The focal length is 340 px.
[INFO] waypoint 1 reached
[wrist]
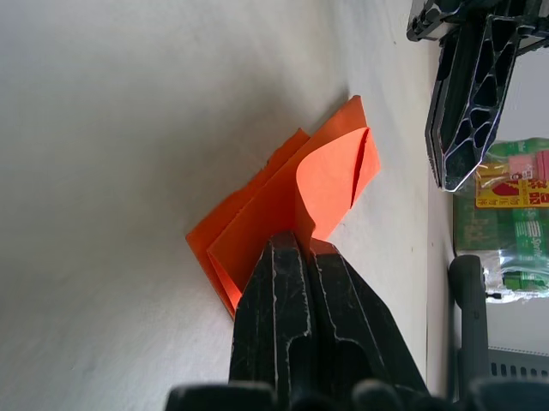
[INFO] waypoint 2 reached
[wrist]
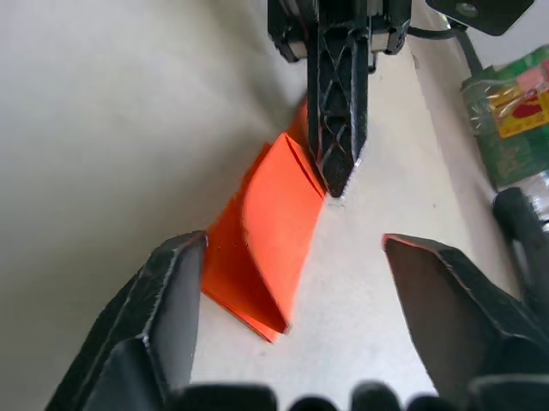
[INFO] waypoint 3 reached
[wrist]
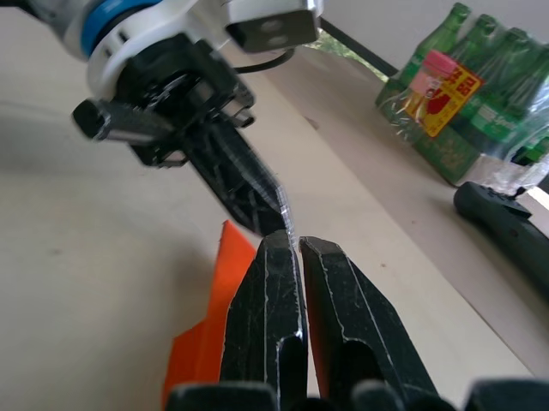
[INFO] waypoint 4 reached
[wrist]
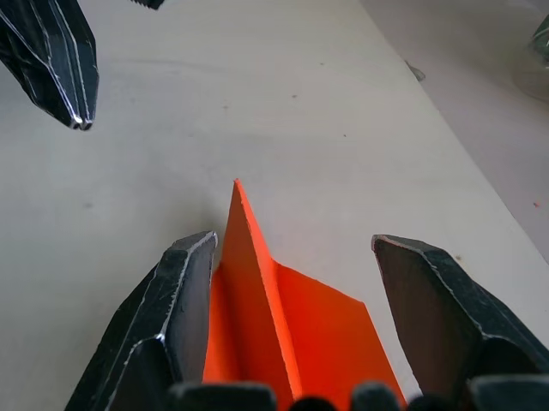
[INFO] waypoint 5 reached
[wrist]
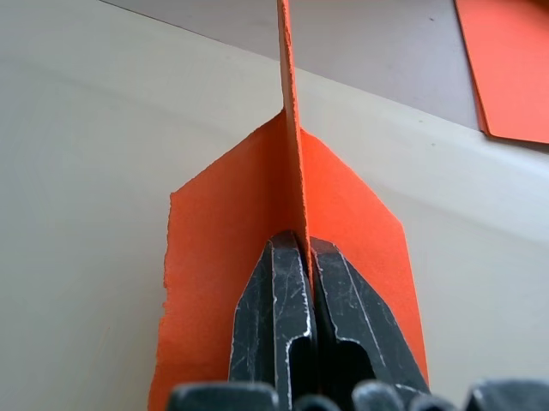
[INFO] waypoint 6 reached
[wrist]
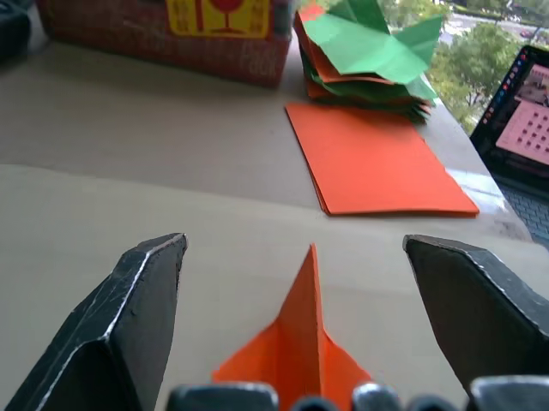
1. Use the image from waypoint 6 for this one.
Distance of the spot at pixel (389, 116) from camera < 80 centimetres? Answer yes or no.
yes
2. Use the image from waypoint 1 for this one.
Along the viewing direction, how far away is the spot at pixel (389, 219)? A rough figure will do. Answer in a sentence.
It's about 22 centimetres away.
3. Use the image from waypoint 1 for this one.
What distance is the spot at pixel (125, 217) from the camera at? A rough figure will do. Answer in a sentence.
It's 8 centimetres away.
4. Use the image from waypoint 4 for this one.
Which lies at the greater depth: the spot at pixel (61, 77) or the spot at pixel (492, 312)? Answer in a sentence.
The spot at pixel (61, 77) is the farther one.
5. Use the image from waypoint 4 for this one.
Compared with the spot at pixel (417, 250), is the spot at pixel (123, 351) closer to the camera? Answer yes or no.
yes
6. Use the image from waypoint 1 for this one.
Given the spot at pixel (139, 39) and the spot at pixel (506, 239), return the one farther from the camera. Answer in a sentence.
The spot at pixel (506, 239) sits farther back.
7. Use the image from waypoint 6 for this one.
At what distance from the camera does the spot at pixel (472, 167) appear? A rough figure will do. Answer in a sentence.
Its depth is about 36 centimetres.
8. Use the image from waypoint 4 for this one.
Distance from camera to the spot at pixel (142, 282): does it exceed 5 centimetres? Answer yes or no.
yes
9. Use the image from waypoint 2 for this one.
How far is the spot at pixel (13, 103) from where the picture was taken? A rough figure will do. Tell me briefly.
9 centimetres or so.
